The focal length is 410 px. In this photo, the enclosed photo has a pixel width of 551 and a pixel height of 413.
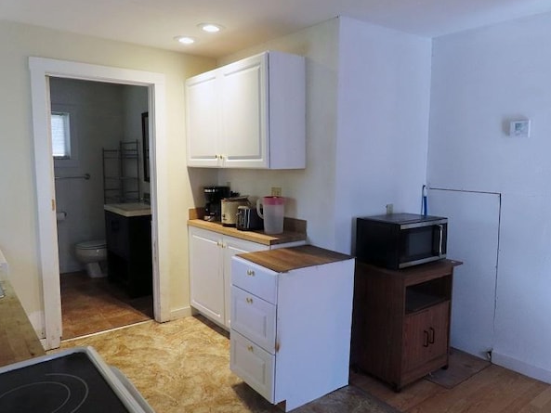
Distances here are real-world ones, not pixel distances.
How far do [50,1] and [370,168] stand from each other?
218 cm

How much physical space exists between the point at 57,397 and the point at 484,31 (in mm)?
3130

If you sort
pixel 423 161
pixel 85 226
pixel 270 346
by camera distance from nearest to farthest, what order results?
pixel 270 346 < pixel 423 161 < pixel 85 226

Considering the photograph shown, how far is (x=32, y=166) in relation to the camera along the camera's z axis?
2.79 m

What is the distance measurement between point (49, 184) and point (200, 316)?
5.43ft

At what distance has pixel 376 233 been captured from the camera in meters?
2.57

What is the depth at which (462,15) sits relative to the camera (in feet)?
8.38

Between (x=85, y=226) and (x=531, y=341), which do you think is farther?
(x=85, y=226)

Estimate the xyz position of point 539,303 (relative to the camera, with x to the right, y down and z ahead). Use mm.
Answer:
(1677, 614, 2633)

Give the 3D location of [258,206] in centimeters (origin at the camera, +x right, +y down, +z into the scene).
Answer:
(-12, 0, 299)

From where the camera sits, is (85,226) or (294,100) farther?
(85,226)

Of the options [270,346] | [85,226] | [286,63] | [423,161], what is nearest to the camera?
[270,346]

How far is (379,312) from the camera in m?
2.54

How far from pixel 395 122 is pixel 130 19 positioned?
1905 millimetres

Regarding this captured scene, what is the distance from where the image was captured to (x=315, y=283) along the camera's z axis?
2.30m

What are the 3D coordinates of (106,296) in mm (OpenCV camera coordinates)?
(-1704, 908, 4088)

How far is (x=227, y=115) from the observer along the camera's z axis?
9.74ft

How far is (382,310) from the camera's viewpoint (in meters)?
2.52

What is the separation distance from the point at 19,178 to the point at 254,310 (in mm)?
1852

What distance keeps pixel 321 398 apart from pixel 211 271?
1316 mm

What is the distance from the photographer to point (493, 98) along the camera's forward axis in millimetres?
2791

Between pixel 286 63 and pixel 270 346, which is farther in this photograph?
pixel 286 63

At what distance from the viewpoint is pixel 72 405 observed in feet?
2.88
